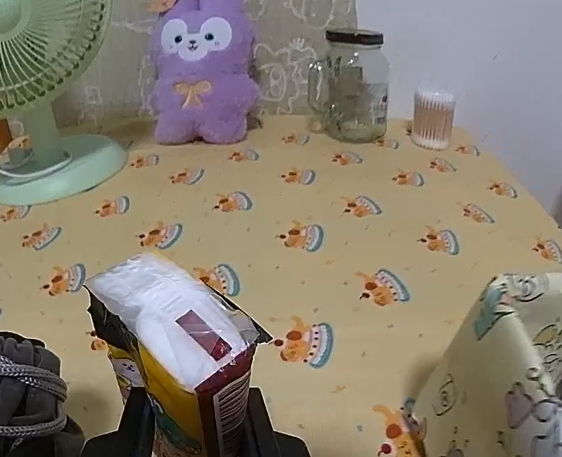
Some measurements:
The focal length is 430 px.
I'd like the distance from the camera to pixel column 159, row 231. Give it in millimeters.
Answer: 352 millimeters
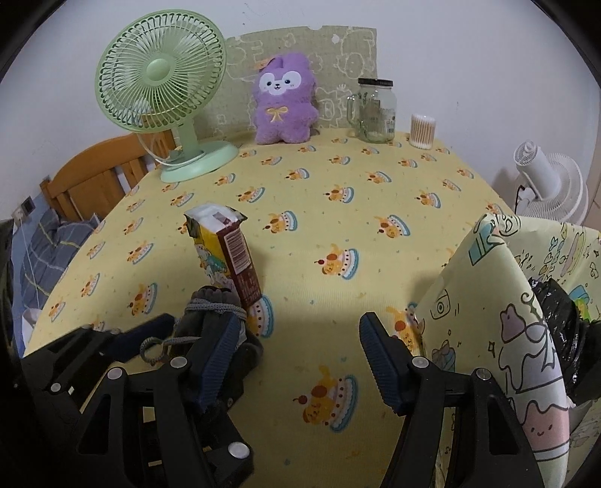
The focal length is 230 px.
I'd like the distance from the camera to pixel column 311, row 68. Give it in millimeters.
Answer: 402 millimeters
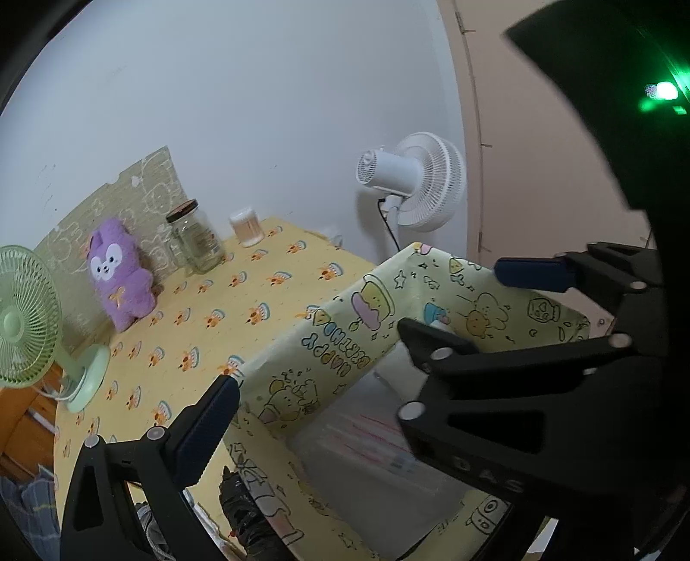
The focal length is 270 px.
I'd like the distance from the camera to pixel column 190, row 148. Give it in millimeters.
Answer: 433 millimeters
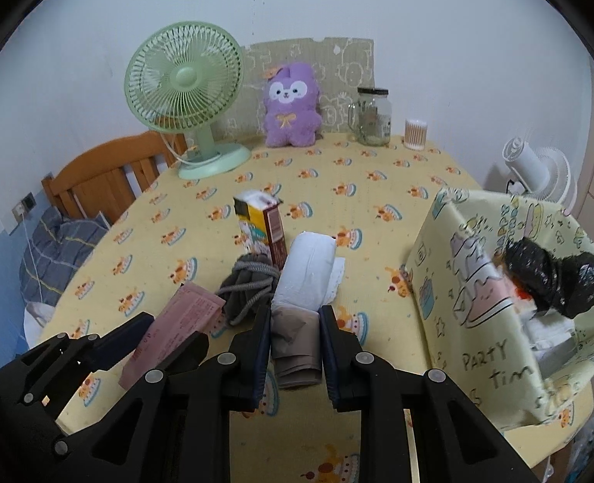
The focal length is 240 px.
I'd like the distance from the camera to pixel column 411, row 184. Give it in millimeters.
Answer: 353 millimeters
